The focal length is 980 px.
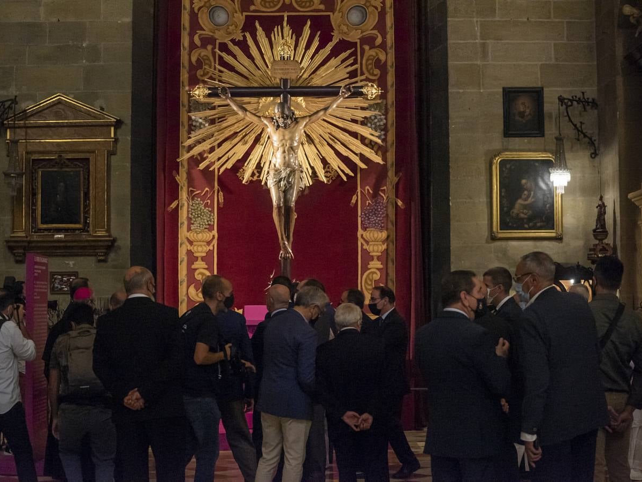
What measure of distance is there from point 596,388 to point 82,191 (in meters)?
8.02

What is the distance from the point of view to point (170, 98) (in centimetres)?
1174

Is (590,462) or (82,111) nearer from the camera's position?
(590,462)

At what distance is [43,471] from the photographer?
24.0ft

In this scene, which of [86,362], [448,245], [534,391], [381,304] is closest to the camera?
[534,391]

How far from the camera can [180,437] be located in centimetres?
543

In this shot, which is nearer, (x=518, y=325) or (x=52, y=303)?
(x=518, y=325)

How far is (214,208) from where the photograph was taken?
1196cm

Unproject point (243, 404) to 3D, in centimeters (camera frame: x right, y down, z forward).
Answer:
(-51, 107, 646)

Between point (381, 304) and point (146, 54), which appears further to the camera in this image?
point (146, 54)

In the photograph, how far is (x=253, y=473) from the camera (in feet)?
20.9

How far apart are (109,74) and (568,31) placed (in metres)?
5.47

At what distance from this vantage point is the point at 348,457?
563 centimetres

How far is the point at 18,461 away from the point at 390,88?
709cm

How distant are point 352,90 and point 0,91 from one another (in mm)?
4206

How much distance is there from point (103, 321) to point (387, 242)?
266 inches

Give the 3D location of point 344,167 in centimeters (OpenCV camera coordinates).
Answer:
(28, -87, 1167)

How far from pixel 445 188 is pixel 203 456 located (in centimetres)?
662

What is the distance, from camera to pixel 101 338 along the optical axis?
17.7 feet

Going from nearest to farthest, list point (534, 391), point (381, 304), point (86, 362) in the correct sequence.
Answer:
1. point (534, 391)
2. point (86, 362)
3. point (381, 304)

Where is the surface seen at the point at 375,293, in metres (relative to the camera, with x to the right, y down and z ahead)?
(0.41, 0.40, 7.40)

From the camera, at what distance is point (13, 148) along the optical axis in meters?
11.4

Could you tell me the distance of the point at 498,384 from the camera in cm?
457
